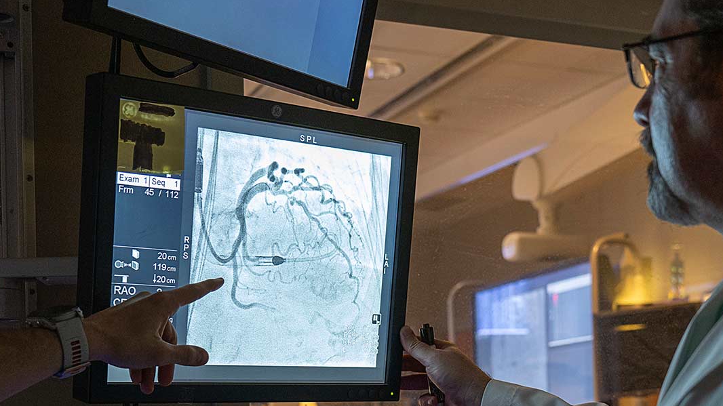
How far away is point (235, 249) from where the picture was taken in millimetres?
1469

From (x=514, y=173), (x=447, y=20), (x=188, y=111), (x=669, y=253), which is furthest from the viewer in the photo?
(x=669, y=253)

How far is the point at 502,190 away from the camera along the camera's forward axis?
2361 mm

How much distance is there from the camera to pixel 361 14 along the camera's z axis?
157cm

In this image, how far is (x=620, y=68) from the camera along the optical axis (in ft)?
7.84

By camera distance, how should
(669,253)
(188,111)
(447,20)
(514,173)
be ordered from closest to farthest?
1. (188,111)
2. (447,20)
3. (514,173)
4. (669,253)

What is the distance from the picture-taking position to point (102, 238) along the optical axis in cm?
133

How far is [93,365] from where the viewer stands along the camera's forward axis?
134 centimetres

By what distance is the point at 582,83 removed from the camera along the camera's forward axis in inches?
102

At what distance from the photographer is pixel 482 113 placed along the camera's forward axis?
2761 mm

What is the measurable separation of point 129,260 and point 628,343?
1.40 m

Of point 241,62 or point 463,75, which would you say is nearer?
point 241,62

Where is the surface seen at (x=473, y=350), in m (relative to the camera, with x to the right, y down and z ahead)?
(0.25, 0.33, 2.20)

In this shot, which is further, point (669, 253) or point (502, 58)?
point (669, 253)

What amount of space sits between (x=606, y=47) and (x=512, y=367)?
827 mm

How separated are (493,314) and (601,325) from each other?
0.33 meters

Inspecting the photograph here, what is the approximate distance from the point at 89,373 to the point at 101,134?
33 cm

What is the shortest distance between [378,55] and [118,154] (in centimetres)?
136

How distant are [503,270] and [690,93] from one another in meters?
1.01

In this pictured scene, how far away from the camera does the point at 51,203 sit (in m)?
1.69

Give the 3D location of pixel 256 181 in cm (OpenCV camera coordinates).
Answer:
(-16, -3, 148)

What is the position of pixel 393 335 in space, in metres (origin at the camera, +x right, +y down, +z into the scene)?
(0.05, 0.22, 1.63)

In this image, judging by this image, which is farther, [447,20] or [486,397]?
[447,20]
